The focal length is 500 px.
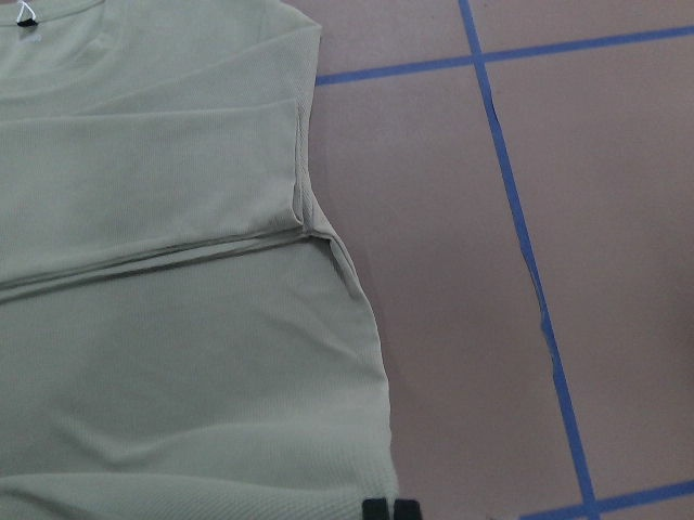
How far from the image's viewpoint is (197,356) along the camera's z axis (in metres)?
0.404

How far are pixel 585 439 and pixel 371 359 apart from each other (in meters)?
0.180

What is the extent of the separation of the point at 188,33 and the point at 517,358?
0.420m

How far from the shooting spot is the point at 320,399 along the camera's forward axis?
0.397 m

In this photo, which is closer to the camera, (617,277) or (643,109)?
(617,277)

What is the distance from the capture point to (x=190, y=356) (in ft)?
1.324

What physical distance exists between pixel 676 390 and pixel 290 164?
14.73 inches

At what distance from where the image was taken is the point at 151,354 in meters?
0.403

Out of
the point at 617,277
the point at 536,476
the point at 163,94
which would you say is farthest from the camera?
the point at 163,94

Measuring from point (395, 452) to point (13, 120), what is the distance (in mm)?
439

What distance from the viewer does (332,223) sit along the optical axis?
0.434m

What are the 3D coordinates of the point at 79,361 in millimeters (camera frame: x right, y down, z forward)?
(-215, 82, 401)

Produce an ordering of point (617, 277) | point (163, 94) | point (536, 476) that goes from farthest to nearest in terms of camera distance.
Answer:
point (163, 94) > point (617, 277) > point (536, 476)

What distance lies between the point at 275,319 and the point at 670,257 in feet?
1.128

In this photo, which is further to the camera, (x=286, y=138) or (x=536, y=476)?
(x=286, y=138)

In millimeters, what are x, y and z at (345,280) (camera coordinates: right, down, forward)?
(-3, 18, 422)

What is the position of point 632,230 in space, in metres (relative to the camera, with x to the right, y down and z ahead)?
(0.249, -0.025, 0.439)

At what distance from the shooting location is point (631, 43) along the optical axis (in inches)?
19.07

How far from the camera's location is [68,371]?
15.70 inches

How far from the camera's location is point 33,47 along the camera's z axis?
1.532 feet

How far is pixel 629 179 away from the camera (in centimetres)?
45.1

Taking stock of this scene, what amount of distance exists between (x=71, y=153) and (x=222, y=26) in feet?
0.600

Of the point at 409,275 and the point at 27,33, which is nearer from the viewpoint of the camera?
the point at 409,275
